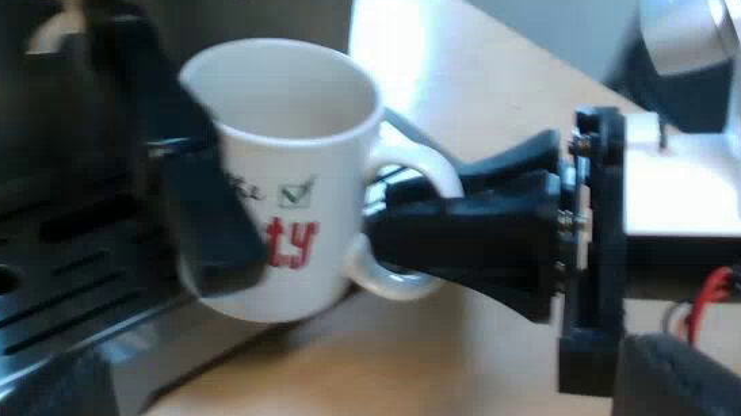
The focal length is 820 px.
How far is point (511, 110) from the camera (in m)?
0.662
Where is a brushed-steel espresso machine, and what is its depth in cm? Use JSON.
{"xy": [35, 254], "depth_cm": 39.0}
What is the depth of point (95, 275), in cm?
38.6
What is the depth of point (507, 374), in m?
0.457
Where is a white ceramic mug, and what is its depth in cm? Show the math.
Pixel: (297, 111)
Endpoints: (312, 45), (337, 298)
Apparent size = √((337 - 312)² + (298 - 45)²) = 254 px
Real size ≈ 10.9 cm
Depth = focal length · real size / apparent size = 820 · 10.9 / 254 = 35.2 cm
